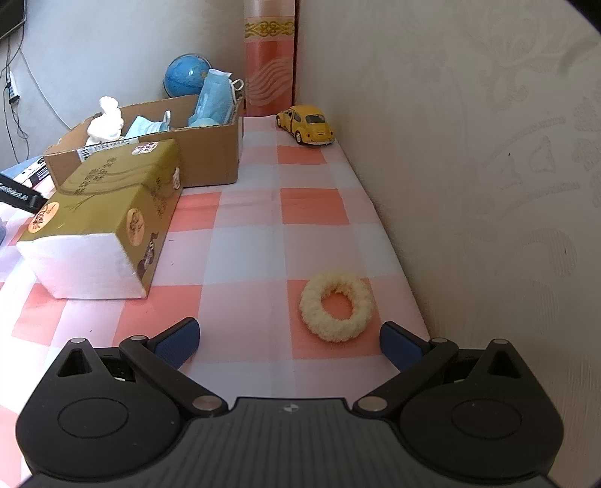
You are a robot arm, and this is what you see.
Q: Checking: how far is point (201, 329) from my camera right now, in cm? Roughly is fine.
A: Depth: 15 cm.
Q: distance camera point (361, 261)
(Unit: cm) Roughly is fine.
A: Somewhere near 19 cm.
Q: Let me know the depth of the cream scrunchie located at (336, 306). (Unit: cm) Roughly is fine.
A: That's 17 cm.
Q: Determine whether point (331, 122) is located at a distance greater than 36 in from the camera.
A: Nope.
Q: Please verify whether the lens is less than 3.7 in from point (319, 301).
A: Nope.
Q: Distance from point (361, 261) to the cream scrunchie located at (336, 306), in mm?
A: Straight line: 45 mm.
